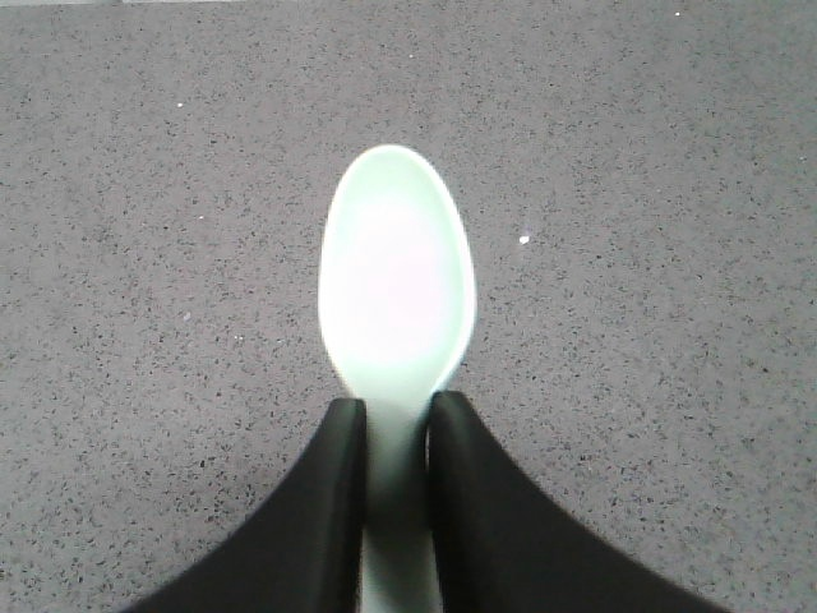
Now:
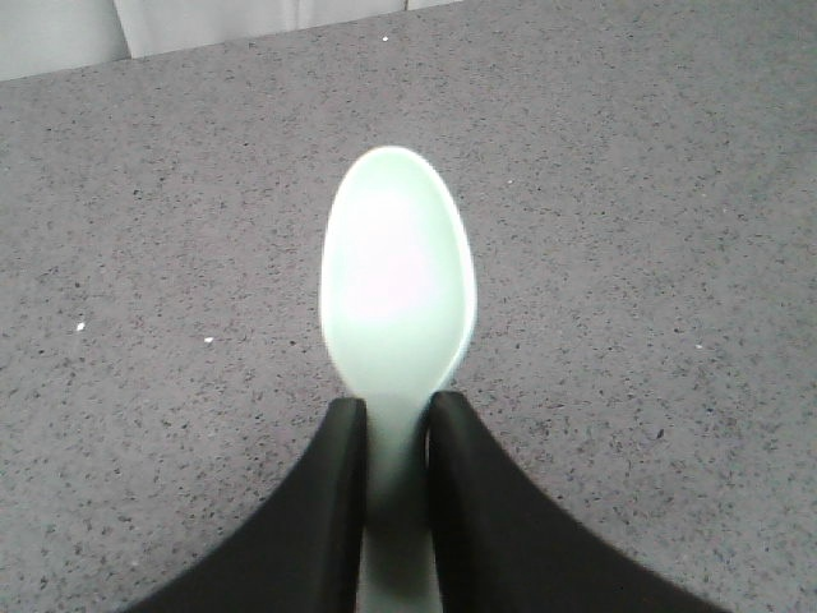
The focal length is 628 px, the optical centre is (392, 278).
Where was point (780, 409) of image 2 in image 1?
out of view
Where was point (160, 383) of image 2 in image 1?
[487, 265]
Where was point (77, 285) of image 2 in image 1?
hidden
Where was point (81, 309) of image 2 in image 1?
hidden
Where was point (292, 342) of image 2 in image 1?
[600, 256]
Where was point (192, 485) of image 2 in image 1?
[517, 350]
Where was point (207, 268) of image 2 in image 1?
[523, 181]
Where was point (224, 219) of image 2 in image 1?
[536, 143]
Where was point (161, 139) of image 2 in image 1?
[480, 68]
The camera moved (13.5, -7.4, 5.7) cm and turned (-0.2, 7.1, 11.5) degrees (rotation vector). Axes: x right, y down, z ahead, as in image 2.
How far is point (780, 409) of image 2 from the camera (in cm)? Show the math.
In image 1: out of view, so can't triangulate
Estimated depth ≈ 35.2 cm
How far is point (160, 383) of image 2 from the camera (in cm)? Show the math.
In image 1: (487, 265)
Lens distortion: small
Corrected for the turn = (487, 265) rotated by (0.2, -7.1, -11.5) degrees = (404, 252)
Disparity in x = 404 - 160 = 244 px
Pixels from centre = 404 - 392 = 12 px
Depth = (focal length · move right - pixels from centre · move ahead) / disparity = (628 · 13.5 - 12 · 5.7) / 244 = (8478 - 68.4) / 244 = 8409.6 / 244 = 34.5 cm
